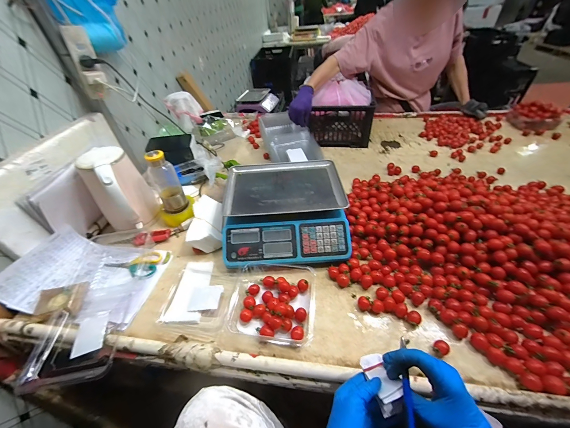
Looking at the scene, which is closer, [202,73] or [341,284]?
[341,284]

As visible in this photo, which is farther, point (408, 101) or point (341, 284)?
point (408, 101)

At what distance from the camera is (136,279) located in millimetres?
625

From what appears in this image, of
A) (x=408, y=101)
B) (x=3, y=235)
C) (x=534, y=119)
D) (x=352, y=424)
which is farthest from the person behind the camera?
(x=408, y=101)

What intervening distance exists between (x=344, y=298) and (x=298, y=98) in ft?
2.435

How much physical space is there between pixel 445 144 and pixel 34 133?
1.448 metres

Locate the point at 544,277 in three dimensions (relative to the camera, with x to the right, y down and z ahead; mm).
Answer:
(574, 140, 531)

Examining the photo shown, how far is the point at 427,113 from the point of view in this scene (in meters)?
1.300

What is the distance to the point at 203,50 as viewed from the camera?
1591 millimetres

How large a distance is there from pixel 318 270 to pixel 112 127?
83.8 cm

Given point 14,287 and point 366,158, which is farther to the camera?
point 366,158

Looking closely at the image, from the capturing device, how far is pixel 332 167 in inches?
30.39

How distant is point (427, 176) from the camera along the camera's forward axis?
84.4 centimetres

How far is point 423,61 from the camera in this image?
1.157m

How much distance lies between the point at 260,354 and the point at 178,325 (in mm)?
198

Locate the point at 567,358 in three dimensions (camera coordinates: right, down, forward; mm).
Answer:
(514, 262, 436)

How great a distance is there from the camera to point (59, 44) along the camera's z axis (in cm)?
65.4

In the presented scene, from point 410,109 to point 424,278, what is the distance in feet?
3.511

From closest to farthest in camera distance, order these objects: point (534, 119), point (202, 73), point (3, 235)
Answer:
point (3, 235) < point (534, 119) < point (202, 73)

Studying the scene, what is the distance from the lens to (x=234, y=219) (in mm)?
639

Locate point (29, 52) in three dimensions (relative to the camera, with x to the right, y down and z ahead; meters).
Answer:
(-0.652, -0.412, 0.611)

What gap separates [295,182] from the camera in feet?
2.425

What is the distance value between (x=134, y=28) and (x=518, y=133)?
5.443 feet
